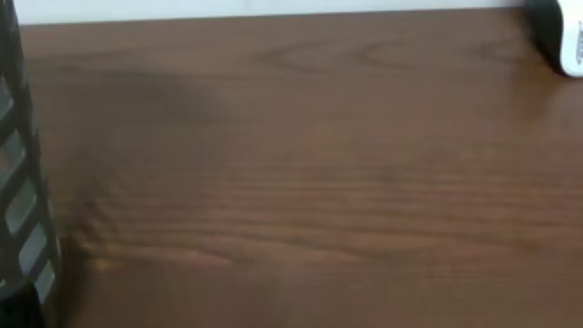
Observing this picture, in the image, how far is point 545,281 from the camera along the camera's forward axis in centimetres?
30.6

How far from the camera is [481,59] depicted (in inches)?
19.91

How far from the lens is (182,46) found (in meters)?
0.538

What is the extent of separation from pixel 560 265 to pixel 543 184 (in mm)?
70

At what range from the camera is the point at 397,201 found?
0.358 m

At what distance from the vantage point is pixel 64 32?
57.0 centimetres

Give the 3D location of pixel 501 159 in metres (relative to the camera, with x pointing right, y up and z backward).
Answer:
(0.144, 0.003, -0.388)

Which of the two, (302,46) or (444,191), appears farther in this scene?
(302,46)

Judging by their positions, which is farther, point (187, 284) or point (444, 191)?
point (444, 191)

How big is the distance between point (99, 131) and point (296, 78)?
6.44 inches

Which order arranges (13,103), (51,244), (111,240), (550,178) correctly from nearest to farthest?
(13,103)
(51,244)
(111,240)
(550,178)

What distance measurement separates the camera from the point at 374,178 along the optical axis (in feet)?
1.233

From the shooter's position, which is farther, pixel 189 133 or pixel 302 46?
pixel 302 46

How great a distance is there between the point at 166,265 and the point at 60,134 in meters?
0.164

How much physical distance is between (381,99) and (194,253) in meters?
0.204

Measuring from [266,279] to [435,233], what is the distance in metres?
0.102

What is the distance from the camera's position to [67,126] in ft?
1.426

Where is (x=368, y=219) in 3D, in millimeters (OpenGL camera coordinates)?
(47, -33, -346)

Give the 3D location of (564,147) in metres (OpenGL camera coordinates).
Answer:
(0.193, 0.012, -0.397)

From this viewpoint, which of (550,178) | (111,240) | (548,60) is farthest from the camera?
(548,60)

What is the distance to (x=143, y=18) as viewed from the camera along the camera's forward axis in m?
0.599

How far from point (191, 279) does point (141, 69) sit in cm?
24.7

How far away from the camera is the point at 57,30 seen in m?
0.575
